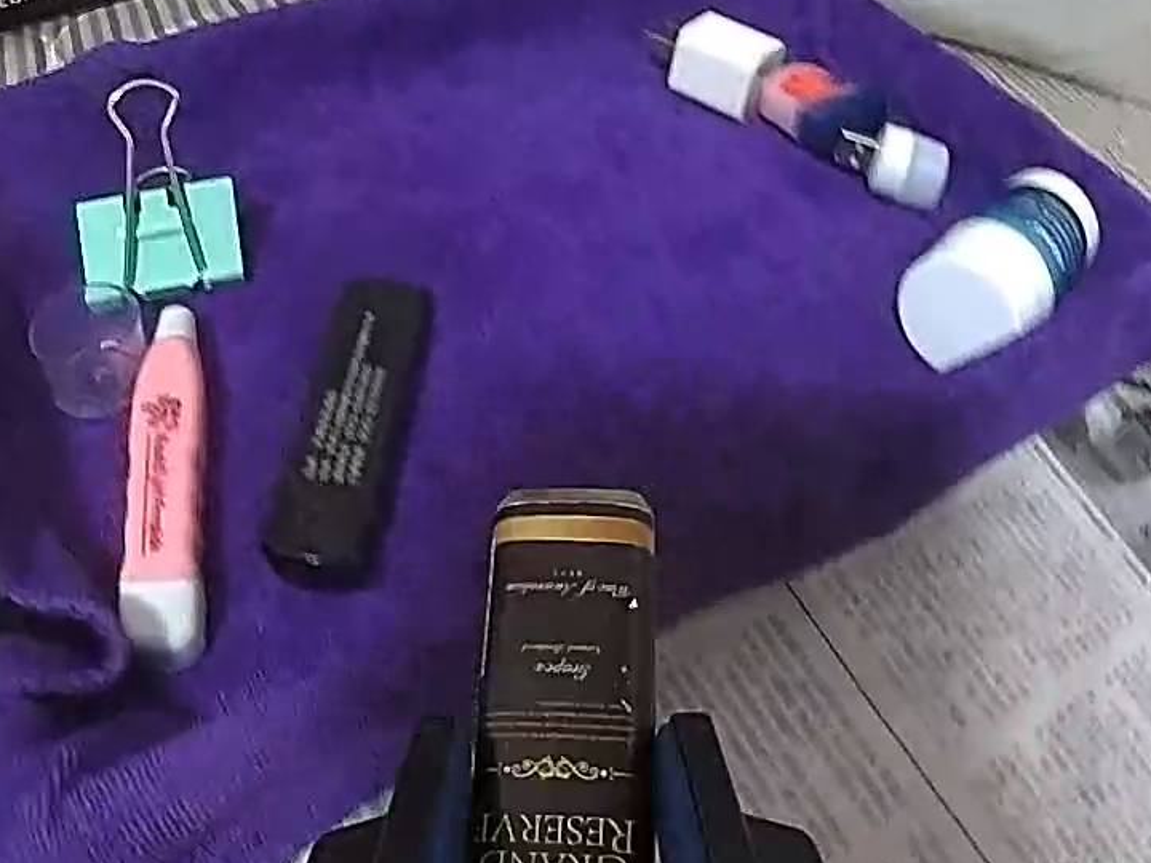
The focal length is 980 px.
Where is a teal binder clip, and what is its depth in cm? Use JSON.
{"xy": [168, 235], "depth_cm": 22.6}
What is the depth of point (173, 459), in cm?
19.0
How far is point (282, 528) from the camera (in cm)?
18.6
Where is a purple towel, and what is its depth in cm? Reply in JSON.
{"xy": [576, 219], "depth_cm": 26.6}
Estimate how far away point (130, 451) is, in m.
0.191
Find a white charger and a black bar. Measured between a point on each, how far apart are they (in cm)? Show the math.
White charger: at (715, 59), depth ≈ 29.3 cm
Black bar: at (352, 451), depth ≈ 19.7 cm
Offset across the image ≈ 16.1 cm
Depth offset = 29.3 - 19.7 = 9.6 cm
Distance = √(offset across the image² + depth offset²) = √(16.1² + 9.6²) = 18.7 cm
